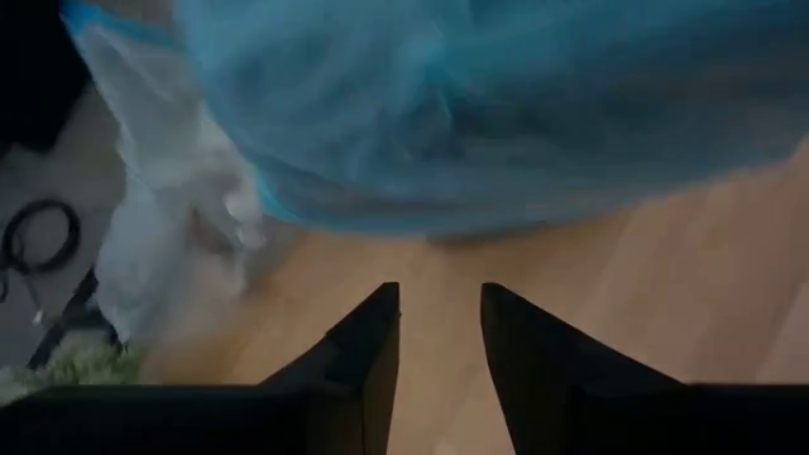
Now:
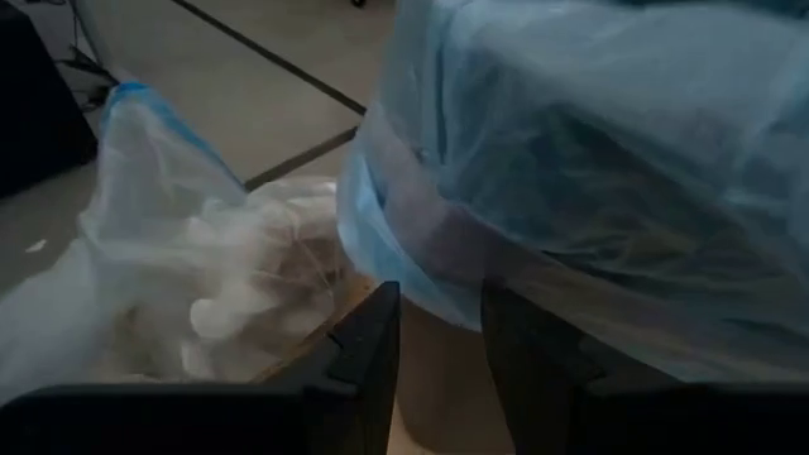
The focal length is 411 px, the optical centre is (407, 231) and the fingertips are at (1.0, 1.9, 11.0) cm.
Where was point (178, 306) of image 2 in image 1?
[217, 201]
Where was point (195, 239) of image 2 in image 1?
[205, 142]
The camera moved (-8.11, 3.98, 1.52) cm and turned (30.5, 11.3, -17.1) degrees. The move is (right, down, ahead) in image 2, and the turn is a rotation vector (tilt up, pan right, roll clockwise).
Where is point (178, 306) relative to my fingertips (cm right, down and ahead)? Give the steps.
Match in image 1: (217, 201)
Lens distortion: small
Corrected for the turn = (217, 201) rotated by (-30.5, -11.3, 17.1) degrees = (73, 357)
Disparity in x = 73 - 178 = -105 px
Pixels from centre = 73 - 407 = -334 px
Depth = (focal length * move right - pixels from centre * move ahead) / disparity = (411 * (-8.11) - (-334) * 1.52) / (-105) = (-3333.21 - (-507.68)) / (-105) = -2825.53 / (-105) = 26.9 cm
Right of the camera = (x - centre x) * depth / focal length = (178 - 407) * 26.9 / 411 = -15.0 cm
Down from the camera = (y - centre y) * depth / focal length = (306 - 231) * 26.9 / 411 = 4.9 cm
Offset = (right, down, depth) - fingertips = (-15.0, 4.9, 26.9) - (1.0, 1.9, 11.0) = (-16.0, 3.0, 15.9) cm
Would the fingertips close on that exact spot? no
